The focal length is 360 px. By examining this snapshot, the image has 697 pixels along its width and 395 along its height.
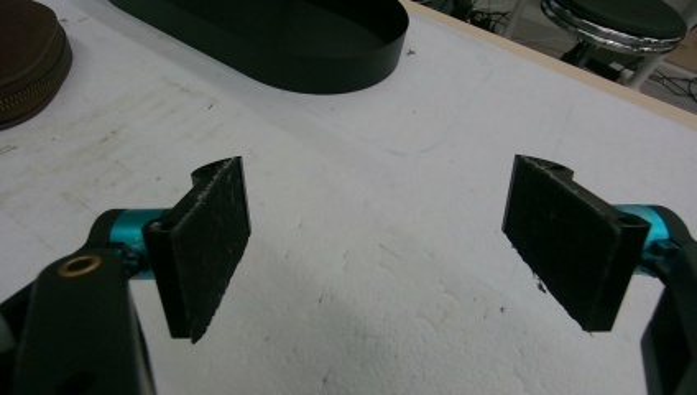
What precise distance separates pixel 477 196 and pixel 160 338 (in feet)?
0.584

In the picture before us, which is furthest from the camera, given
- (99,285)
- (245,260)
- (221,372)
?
(245,260)

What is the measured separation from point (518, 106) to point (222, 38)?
0.229m

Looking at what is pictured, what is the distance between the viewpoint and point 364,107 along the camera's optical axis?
0.838 feet

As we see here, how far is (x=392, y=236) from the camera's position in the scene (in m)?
0.188

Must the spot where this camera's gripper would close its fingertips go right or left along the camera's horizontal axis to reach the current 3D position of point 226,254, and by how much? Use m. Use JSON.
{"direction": "left", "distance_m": 0.042}

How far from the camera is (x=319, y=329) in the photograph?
0.152m

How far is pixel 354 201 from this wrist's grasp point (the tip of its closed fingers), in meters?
0.088

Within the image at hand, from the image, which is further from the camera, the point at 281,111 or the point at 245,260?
the point at 281,111

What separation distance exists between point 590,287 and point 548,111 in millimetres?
250

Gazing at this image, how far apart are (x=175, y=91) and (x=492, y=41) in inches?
11.47

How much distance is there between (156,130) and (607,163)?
30.1cm

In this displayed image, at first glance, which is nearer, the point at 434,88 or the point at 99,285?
the point at 99,285

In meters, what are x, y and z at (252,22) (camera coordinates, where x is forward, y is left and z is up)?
(0.314, 0.084, 0.154)

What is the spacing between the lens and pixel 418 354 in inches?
5.94

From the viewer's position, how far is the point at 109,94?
0.757ft

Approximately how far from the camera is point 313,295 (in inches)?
6.38

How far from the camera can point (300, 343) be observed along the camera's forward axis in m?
0.148

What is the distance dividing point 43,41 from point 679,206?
16.30 inches

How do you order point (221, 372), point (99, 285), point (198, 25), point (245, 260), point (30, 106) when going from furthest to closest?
point (198, 25) → point (30, 106) → point (245, 260) → point (221, 372) → point (99, 285)

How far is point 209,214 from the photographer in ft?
0.289

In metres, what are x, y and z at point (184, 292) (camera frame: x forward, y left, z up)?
(0.076, 0.035, -0.020)

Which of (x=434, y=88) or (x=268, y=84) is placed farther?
(x=434, y=88)

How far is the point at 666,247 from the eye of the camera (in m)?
0.074

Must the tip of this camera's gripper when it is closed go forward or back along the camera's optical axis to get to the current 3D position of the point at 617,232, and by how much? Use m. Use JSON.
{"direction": "back", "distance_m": 0.043}

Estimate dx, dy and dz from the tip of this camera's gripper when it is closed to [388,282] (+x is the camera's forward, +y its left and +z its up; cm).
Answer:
(5.8, -1.1, -3.4)

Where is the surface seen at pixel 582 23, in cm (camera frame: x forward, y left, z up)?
(79.0, -52.3, 38.6)
